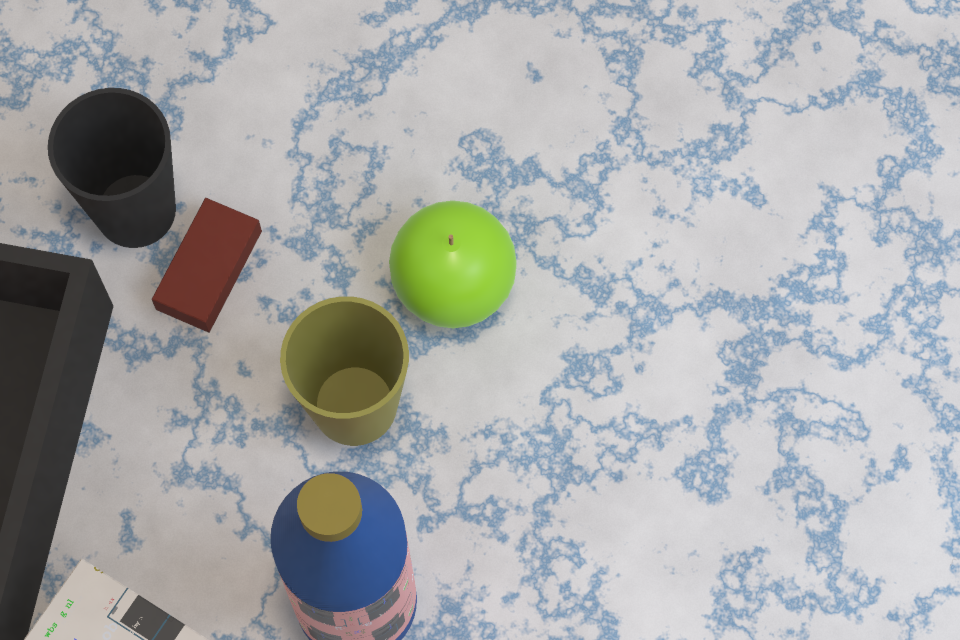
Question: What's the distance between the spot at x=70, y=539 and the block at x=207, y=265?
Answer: 0.6 feet

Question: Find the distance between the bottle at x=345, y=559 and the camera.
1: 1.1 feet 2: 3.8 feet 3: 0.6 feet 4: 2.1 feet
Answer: 2

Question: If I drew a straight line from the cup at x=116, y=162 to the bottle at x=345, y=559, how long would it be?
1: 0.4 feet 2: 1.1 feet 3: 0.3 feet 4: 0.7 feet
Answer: 2

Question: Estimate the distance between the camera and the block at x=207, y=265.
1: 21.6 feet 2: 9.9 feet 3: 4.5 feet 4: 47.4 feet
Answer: 3

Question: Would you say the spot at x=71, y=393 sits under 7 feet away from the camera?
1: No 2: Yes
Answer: 2

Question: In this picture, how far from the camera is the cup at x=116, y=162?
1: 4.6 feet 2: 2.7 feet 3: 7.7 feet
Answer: 1

